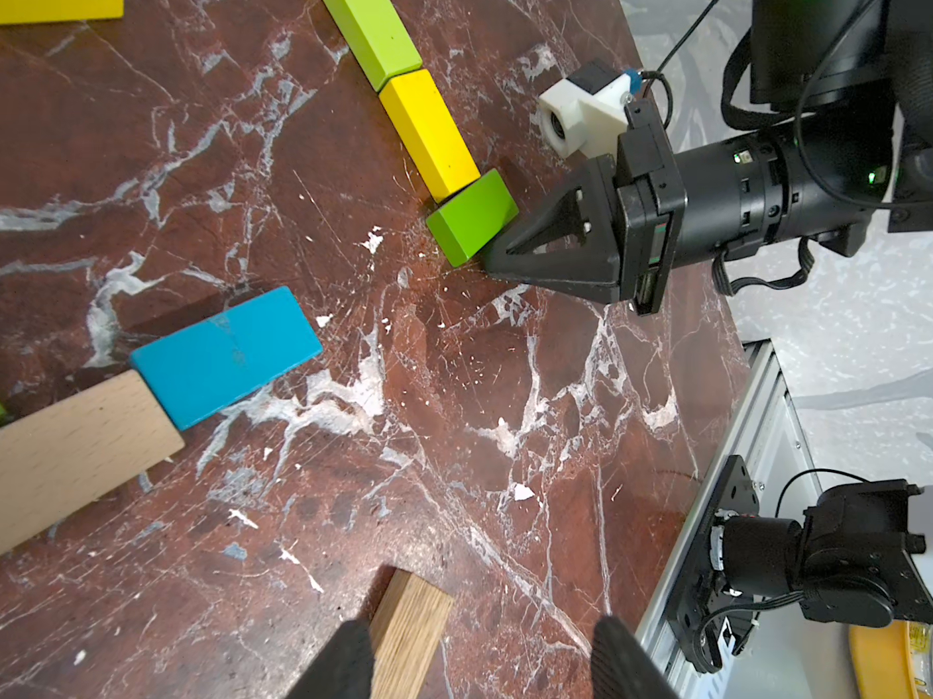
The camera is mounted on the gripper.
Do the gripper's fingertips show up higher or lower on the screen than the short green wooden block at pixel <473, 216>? lower
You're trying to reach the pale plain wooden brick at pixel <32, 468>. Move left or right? left
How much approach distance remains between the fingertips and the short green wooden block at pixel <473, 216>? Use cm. 21.1
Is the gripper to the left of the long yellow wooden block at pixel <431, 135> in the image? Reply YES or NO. NO
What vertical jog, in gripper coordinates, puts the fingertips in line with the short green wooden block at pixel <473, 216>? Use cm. up: 5.5
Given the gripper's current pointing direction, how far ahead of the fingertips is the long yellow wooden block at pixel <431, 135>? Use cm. 21.6
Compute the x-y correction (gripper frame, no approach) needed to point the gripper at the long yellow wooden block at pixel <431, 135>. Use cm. left: 2.8 / up: 9.4
